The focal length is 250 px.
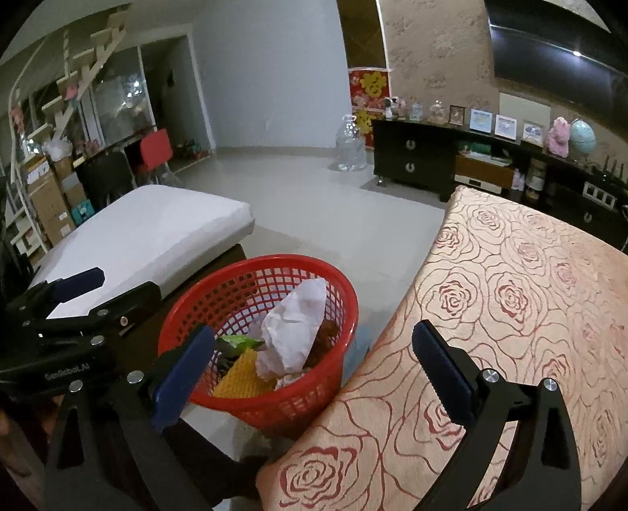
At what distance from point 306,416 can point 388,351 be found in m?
0.113

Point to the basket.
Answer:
(259,334)

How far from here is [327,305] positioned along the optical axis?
0.293 meters

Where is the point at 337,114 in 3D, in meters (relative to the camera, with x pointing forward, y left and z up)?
(1.872, -0.203, 1.197)

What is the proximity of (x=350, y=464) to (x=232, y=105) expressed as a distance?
10.921ft

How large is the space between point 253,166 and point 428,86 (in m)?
1.771

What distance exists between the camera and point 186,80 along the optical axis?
2698 millimetres

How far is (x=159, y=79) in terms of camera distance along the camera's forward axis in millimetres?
3053

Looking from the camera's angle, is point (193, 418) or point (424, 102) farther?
point (424, 102)

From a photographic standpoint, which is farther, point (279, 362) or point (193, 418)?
point (193, 418)

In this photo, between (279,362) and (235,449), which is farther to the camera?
(235,449)

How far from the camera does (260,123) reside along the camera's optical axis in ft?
8.147

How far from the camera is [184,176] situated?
8.815ft

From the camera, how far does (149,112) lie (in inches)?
94.02

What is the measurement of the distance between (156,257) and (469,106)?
1.826m

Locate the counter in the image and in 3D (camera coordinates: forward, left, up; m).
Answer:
(517,314), at (0.245, -0.276, -0.080)

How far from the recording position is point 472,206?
472mm

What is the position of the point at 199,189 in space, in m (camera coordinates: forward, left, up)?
(2.107, 1.074, 0.618)

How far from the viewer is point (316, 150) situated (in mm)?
2235
